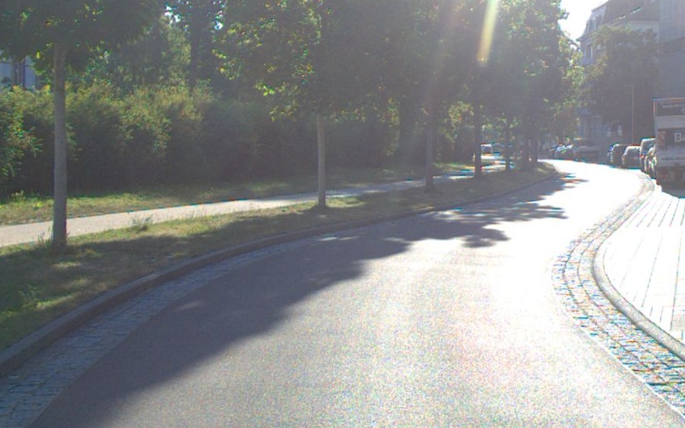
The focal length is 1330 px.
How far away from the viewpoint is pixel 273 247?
19.2 m

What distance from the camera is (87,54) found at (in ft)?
57.2

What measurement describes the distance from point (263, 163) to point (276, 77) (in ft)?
54.3

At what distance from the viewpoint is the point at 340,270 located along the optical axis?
1569cm

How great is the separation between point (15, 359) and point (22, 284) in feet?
13.7

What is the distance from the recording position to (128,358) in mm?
9807

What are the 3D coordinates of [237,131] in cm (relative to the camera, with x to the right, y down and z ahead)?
(-305, -231, 3994)

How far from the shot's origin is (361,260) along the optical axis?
16651 mm

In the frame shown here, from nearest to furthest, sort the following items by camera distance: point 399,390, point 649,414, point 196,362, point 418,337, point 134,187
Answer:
point 649,414 → point 399,390 → point 196,362 → point 418,337 → point 134,187

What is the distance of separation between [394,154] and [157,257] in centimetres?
5177

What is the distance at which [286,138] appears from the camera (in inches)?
1785

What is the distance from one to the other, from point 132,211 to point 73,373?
55.7 feet

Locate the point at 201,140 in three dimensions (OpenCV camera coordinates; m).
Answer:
(-4.01, -2.02, 39.18)

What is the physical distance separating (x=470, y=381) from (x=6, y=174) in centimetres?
1946

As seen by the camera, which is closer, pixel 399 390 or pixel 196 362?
pixel 399 390

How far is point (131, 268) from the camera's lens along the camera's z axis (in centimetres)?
1537

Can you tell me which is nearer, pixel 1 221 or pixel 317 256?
pixel 317 256

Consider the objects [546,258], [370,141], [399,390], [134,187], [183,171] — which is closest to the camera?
[399,390]

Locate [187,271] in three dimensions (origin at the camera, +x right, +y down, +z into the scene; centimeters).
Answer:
(-178, 64, 1598)

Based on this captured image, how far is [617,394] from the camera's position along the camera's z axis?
8.10m

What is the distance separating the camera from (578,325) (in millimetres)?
10943

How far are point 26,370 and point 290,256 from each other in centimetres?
812

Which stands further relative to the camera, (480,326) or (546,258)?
(546,258)
